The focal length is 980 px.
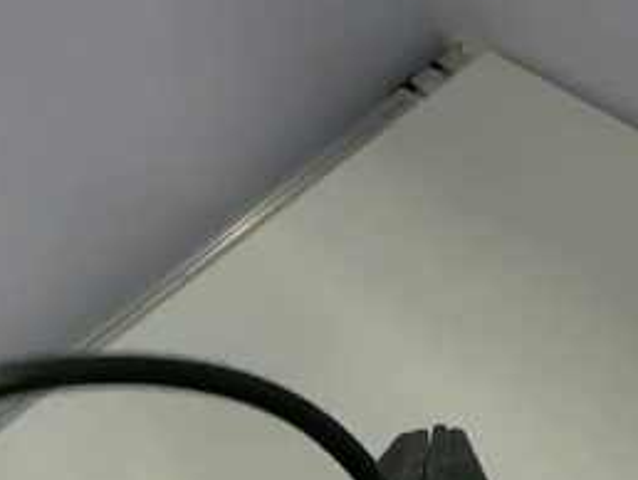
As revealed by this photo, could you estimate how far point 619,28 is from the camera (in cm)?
62.0

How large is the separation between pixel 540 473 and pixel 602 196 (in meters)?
0.21

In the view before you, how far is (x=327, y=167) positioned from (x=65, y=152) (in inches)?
7.61

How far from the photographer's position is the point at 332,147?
2.625ft

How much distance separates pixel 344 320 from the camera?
65.7 cm

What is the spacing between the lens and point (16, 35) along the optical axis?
66.0 centimetres

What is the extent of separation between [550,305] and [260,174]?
0.958ft

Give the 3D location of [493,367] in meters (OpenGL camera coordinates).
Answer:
(0.106, -0.078, -0.586)

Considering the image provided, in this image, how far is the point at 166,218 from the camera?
0.78 m

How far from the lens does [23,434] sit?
27.57 inches

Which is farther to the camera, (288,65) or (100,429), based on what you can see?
(288,65)

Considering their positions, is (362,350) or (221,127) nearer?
(362,350)

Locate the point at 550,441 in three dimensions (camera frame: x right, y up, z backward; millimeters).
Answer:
(131, -114, -537)

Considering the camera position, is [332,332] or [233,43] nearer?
[332,332]

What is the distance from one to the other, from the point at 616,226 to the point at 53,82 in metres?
0.38

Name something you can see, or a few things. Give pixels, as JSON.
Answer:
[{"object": "cable", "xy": [119, 374]}]

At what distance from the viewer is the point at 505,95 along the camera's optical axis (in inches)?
29.28

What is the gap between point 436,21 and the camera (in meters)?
0.82
